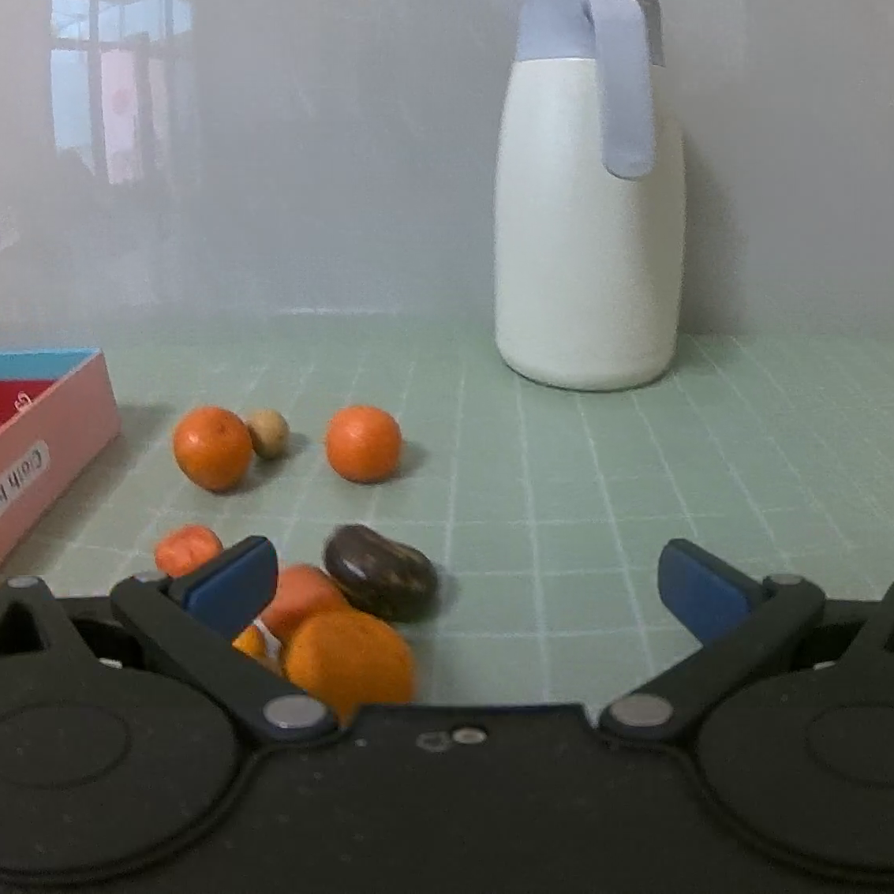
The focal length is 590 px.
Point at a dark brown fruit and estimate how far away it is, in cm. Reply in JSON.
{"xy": [386, 578], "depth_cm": 19.0}
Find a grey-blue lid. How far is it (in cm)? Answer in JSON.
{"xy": [556, 26], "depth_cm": 28.8}
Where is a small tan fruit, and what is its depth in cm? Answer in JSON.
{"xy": [267, 425], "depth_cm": 29.9}
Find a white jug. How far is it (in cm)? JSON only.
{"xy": [622, 176], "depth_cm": 26.7}
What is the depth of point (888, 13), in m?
0.34
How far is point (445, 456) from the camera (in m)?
0.31
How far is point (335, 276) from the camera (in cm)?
48.1
